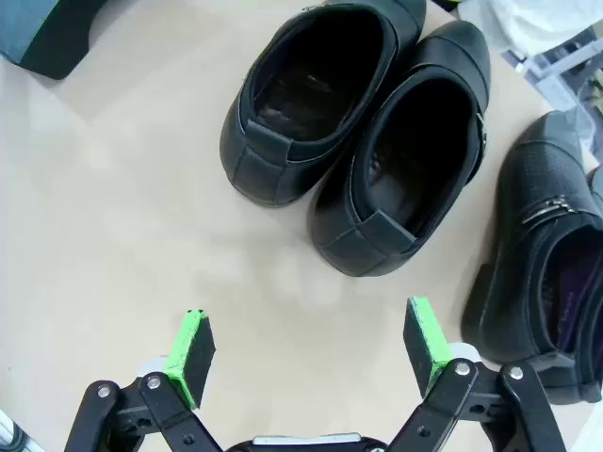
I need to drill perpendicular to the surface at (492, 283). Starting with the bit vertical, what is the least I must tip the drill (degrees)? 86 deg
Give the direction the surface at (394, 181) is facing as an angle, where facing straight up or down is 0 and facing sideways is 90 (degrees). 10 deg
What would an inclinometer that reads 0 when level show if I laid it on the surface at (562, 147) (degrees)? 21 deg
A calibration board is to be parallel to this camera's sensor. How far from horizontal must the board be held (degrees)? 10 deg
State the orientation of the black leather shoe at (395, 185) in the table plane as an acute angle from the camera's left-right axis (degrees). 56 deg
